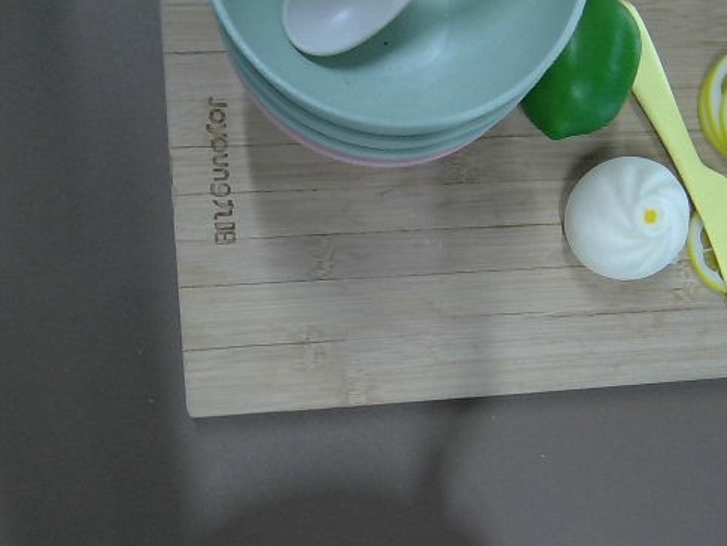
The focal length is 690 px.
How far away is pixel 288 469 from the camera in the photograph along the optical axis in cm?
35.7

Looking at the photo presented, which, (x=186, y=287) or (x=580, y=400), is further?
(x=580, y=400)

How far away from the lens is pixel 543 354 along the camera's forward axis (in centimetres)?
35.0

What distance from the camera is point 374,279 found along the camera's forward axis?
34.2 cm

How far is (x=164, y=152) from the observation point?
1.148 ft

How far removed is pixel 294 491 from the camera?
35.7 centimetres

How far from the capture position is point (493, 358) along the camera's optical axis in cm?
34.8

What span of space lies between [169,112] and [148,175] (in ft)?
0.116

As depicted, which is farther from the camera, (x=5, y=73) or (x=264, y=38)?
(x=5, y=73)

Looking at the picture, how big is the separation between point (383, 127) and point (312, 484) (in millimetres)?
206

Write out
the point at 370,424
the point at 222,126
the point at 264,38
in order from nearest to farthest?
the point at 264,38 → the point at 222,126 → the point at 370,424

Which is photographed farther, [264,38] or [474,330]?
[474,330]

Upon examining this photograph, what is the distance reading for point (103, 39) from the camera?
0.347 m

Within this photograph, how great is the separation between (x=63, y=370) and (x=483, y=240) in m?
0.221

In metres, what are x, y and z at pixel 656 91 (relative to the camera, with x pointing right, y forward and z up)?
(0.147, 0.347, 0.091)

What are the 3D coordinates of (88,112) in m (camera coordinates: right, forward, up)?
(-0.136, 0.347, 0.080)

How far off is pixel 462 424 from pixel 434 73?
0.182m

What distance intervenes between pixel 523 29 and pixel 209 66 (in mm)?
152

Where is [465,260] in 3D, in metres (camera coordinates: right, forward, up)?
(0.051, 0.346, 0.006)

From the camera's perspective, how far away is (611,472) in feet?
1.212

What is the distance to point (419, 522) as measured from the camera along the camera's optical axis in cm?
36.2

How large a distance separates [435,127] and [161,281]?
18.1 cm

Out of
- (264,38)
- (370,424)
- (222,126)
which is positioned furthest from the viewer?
(370,424)
